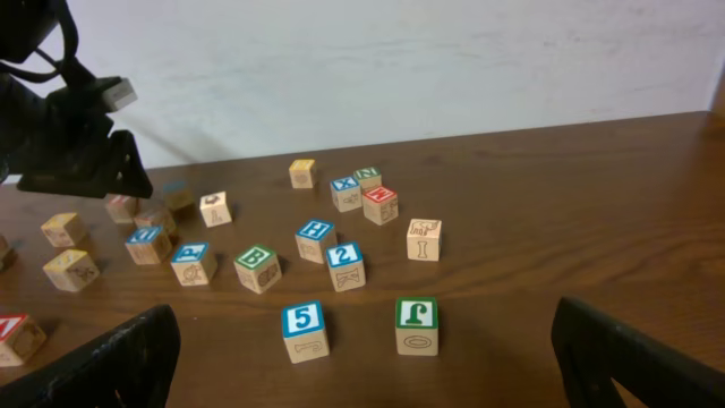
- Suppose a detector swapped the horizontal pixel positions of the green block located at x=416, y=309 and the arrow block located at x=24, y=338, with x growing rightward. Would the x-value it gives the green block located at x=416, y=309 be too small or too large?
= too small
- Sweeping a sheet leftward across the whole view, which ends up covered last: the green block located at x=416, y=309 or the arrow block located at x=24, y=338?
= the arrow block
